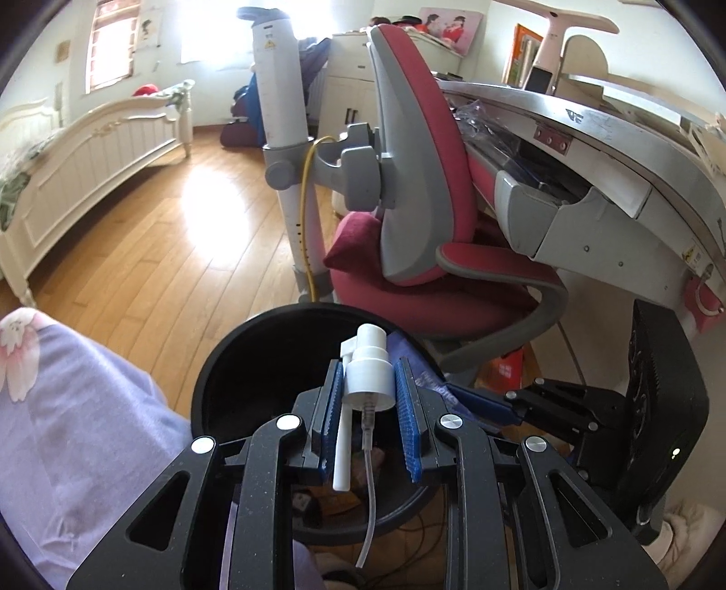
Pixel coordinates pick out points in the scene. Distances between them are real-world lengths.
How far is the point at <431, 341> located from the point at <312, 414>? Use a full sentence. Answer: The actual distance between the point at <431, 341> and the point at <312, 414> is close to 40.8 cm.
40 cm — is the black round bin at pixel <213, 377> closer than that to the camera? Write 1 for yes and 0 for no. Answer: 1
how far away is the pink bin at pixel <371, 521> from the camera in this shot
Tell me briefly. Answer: I don't see a pink bin.
